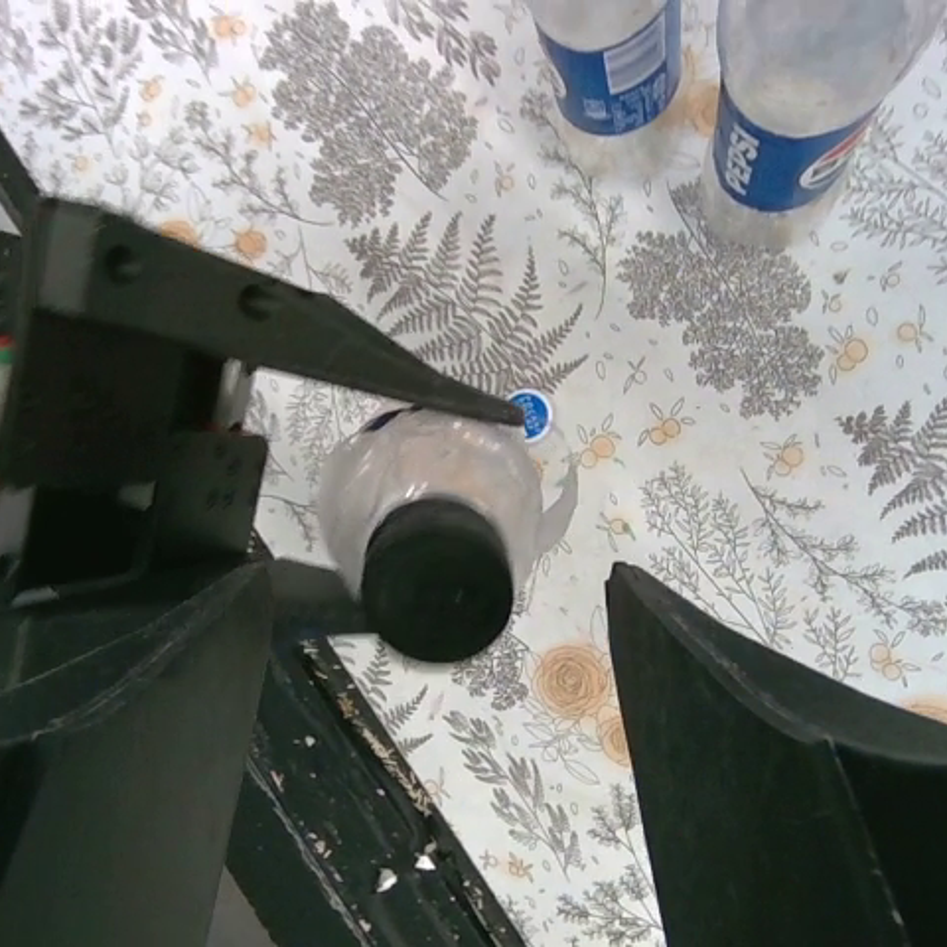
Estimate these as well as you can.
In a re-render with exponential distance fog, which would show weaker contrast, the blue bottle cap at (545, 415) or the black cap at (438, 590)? the blue bottle cap
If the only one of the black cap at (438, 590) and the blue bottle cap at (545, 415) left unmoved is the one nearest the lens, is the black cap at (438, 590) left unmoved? yes
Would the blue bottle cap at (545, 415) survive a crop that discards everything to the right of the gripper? no
